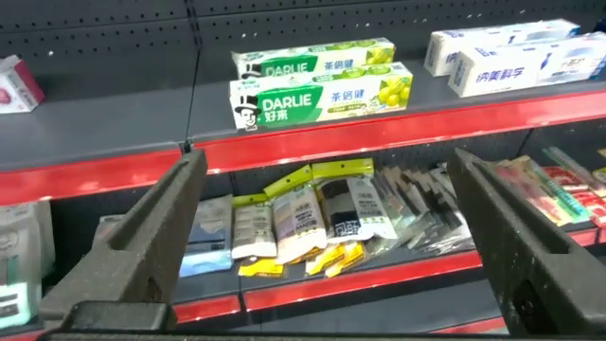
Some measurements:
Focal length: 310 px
(1) For this image, determine the depth of point (334, 84).
Solution: 37.5 centimetres
(2) Please report how much more distance separates the camera from point (337, 15) than from point (276, 136).
Solution: 21.6 centimetres
(3) Camera distance of point (222, 296)?
Solution: 67.9 centimetres
(4) Given point (473, 22) and point (365, 126), return the one farther from the camera.
Solution: Point (473, 22)
